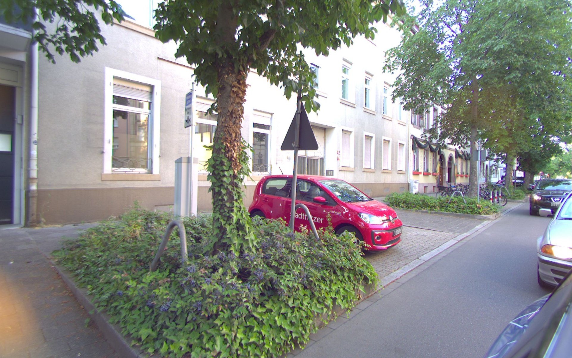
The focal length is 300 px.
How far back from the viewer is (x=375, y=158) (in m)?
18.3

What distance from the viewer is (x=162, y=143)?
8.65 meters

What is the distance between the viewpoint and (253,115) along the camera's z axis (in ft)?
37.2

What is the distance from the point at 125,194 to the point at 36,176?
1912 mm

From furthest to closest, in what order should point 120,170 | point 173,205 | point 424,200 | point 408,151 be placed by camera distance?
1. point 408,151
2. point 424,200
3. point 120,170
4. point 173,205

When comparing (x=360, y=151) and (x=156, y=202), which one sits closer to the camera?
(x=156, y=202)

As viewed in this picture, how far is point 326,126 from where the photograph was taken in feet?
50.9

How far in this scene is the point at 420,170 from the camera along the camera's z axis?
23.4 metres

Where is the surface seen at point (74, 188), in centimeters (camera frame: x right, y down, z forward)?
(-499, 30, 710)

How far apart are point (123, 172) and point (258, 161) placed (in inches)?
263

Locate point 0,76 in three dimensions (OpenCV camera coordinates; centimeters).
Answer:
(-621, -211, 652)

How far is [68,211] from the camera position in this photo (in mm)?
6980

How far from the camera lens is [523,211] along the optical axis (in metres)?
13.5

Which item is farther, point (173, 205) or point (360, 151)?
point (360, 151)

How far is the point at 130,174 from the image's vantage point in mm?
8034

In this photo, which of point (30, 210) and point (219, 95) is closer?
point (219, 95)

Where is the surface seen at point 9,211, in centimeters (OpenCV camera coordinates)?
(-622, 80, 675)

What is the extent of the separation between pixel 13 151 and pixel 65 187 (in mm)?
1336

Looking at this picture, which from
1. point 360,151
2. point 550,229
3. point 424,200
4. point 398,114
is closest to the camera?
point 550,229

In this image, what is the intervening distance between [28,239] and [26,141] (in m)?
2.26

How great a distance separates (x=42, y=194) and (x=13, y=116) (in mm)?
1884

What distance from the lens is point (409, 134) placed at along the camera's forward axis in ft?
73.1

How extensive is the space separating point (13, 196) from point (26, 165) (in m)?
0.96
